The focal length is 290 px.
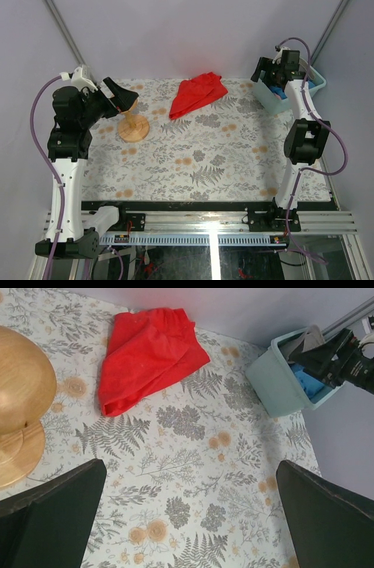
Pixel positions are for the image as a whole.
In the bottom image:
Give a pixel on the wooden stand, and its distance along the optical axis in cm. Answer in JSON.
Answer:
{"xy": [0, 386], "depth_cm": 26.5}

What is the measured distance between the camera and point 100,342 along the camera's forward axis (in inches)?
24.58

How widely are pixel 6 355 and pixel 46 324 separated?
34.0cm

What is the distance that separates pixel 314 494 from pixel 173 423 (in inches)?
21.88

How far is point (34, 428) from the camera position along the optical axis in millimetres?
467

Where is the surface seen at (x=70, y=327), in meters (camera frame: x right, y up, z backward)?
(-0.241, 0.208, -0.596)

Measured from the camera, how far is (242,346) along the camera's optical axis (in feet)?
2.991

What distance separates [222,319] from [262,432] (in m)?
0.340

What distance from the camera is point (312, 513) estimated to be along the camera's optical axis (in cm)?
10.5

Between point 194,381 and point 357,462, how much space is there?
56.8cm

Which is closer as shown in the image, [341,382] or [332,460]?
[341,382]

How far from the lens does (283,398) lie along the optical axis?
782mm

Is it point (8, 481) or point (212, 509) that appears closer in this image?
point (8, 481)

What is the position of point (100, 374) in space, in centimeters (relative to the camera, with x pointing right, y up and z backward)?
(-17.9, 11.1, -59.4)

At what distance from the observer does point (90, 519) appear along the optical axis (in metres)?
0.134

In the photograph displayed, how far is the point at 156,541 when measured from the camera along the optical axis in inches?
21.00

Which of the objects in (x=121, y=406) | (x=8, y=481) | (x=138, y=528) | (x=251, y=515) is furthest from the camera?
(x=251, y=515)

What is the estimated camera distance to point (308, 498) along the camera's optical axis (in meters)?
0.109
